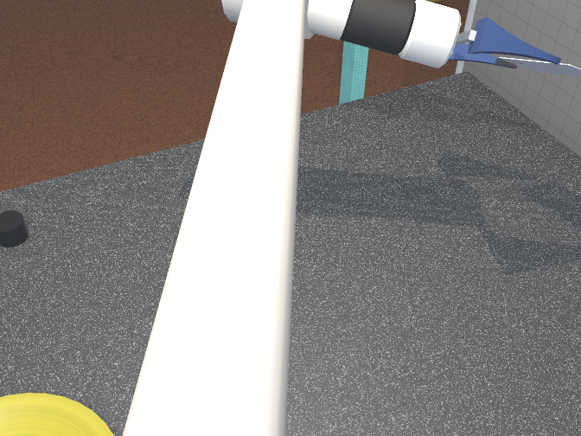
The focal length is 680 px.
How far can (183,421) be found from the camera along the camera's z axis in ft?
0.695

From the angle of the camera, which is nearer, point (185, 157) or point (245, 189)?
point (245, 189)

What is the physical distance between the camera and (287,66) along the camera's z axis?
0.453 m

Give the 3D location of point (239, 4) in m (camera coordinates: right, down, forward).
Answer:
(-0.047, -0.200, 0.633)

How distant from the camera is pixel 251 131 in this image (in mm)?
365

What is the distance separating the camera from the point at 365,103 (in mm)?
963

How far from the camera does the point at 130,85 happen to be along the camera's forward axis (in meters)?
2.501

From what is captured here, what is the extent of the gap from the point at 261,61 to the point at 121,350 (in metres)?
0.331

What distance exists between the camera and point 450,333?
0.660m

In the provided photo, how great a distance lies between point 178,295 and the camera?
26.6 centimetres

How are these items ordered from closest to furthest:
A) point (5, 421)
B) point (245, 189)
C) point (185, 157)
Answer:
point (245, 189) → point (5, 421) → point (185, 157)

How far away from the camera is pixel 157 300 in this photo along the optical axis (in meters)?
0.683

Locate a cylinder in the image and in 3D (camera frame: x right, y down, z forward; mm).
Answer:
(9, 228), at (-303, 12, 723)

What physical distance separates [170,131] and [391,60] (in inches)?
37.12

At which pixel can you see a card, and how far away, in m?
[550, 67], 0.672 m

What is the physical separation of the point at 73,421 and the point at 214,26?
250.3 cm

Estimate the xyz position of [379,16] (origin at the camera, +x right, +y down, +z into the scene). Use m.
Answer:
(0.083, -0.187, 0.631)

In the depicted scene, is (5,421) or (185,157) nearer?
(5,421)
